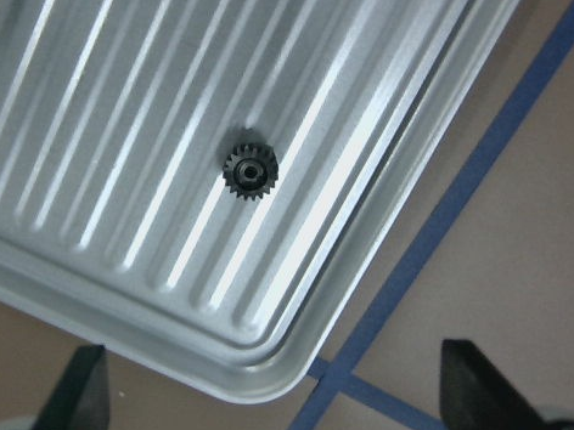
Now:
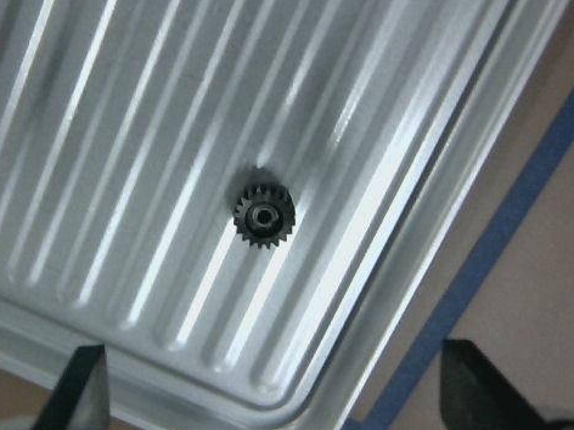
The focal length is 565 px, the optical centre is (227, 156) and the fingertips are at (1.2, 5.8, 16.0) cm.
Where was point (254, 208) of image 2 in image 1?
[242, 163]
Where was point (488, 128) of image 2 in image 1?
[452, 98]
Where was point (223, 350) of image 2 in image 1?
[208, 293]
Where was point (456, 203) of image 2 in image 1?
[421, 164]
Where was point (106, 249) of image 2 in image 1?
[106, 199]
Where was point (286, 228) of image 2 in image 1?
[270, 183]
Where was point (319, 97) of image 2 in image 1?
[304, 66]
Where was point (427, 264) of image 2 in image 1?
[393, 219]
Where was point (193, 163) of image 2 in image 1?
[189, 122]
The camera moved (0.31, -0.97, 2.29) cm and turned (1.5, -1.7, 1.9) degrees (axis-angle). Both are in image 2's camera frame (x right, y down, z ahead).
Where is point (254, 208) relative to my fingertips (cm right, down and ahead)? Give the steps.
Match in image 1: (242, 163)
Lens distortion: small
Corrected for the turn = (242, 163) rotated by (-1.5, 1.7, -1.9) degrees = (259, 177)
Shift in y = 177 - 208 = -31 px
Pixels from centre = 177 - 156 = 21 px
Depth = (focal length · move down - pixels from centre · move ahead) / shift = (565 · (-0.97) - 21 · 2.29) / (-31) = (-548.05 - 48.09) / (-31) = -596.14 / (-31) = 19.2 cm
Right of the camera = (x - centre x) · depth / focal length = (254 - 227) · 19.2 / 565 = 0.9 cm
Down from the camera = (y - centre y) · depth / focal length = (208 - 156) · 19.2 / 565 = 1.8 cm
Offset = (right, down, depth) - fingertips = (0.9, 1.8, 19.2) - (1.2, 5.8, 16.0) = (-0.3, -4.0, 3.2) cm
If I closed now, would that point be between the fingertips? no
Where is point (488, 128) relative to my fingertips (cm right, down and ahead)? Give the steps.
Match in image 1: (452, 98)
Lens distortion: small
Corrected for the turn = (452, 98) rotated by (-1.5, 1.7, -1.9) degrees = (469, 105)
Shift in y = 105 - 128 = -23 px
Pixels from centre = 105 - 156 = -51 px
Depth = (focal length · move down - pixels from centre · move ahead) / shift = (565 · (-0.97) - (-51) · 2.29) / (-23) = (-548.05 - (-116.79)) / (-23) = -431.26 / (-23) = 18.8 cm
Right of the camera = (x - centre x) · depth / focal length = (488 - 227) · 18.8 / 565 = 8.7 cm
Down from the camera = (y - centre y) · depth / focal length = (128 - 156) · 18.8 / 565 = -0.9 cm
Offset = (right, down, depth) - fingertips = (8.7, -0.9, 18.8) - (1.2, 5.8, 16.0) = (7.5, -6.7, 2.8) cm
If I closed now, would that point be between the fingertips? no
